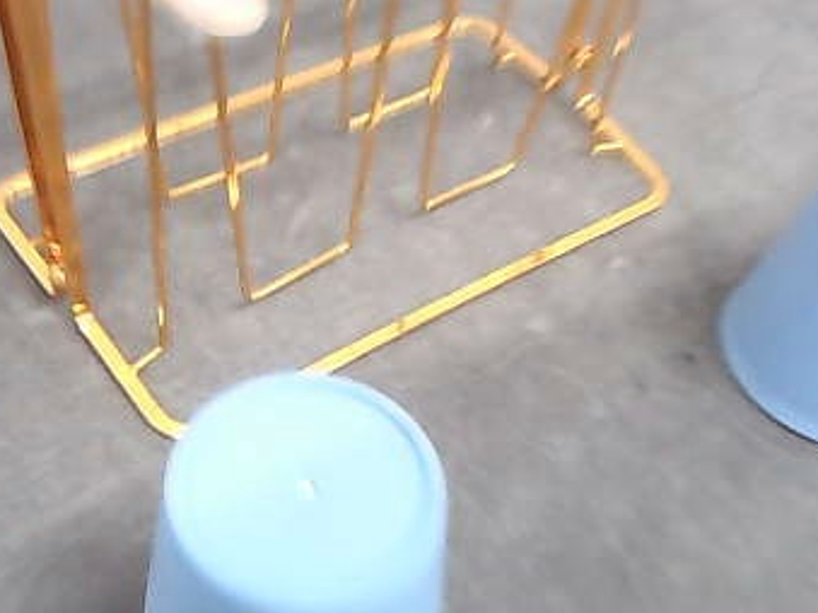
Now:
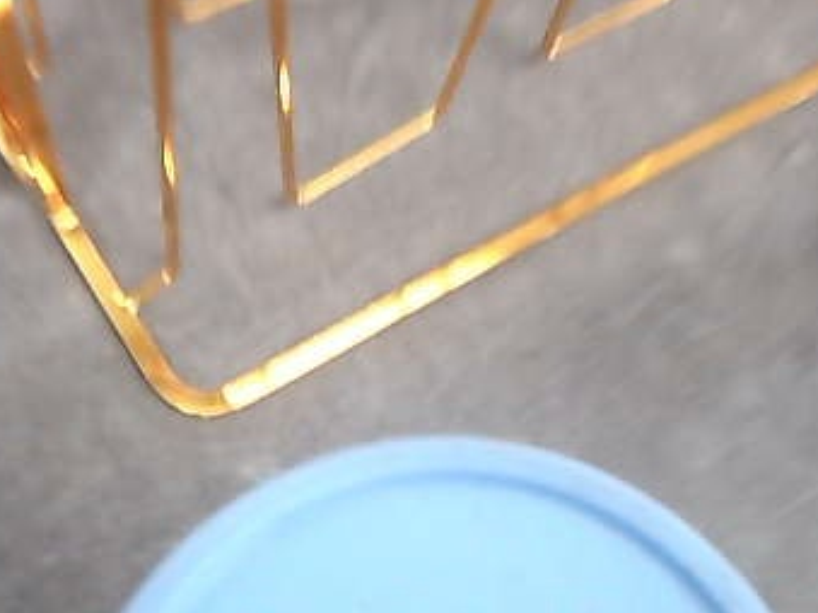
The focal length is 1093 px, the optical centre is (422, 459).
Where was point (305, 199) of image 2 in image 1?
[256, 299]
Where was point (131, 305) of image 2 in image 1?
[133, 371]
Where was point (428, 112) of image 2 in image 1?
[343, 244]
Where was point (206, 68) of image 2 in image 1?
[184, 229]
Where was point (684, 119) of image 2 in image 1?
[530, 245]
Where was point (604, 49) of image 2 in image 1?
[468, 206]
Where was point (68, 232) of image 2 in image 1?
[87, 327]
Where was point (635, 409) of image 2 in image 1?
[513, 425]
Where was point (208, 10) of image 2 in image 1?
[185, 195]
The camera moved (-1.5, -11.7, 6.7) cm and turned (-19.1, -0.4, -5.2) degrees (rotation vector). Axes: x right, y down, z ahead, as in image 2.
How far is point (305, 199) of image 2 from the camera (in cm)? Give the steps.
In image 1: (256, 299)
Lens distortion: small
Without the rotation = (256, 299) rotated by (19.1, 0.4, 5.2) degrees = (280, -124)
Disparity in y = -124 - 199 = -323 px
Pixels from centre = -124 - 459 = -583 px
Depth = (focal length * move down - pixels from centre * move ahead) / disparity = (1093 * (-11.7) - (-583) * 6.7) / (-323) = (-12788.1 - (-3906.1)) / (-323) = -8882 / (-323) = 27.5 cm
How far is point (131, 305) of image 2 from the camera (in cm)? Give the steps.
In image 1: (133, 371)
Lens distortion: small
Without the rotation = (133, 371) rotated by (19.1, 0.4, 5.2) degrees = (142, -49)
Disparity in y = -49 - 305 = -354 px
Pixels from centre = -49 - 459 = -508 px
Depth = (focal length * move down - pixels from centre * move ahead) / disparity = (1093 * (-11.7) - (-508) * 6.7) / (-354) = (-12788.1 - (-3403.6)) / (-354) = -9384.5 / (-354) = 26.5 cm
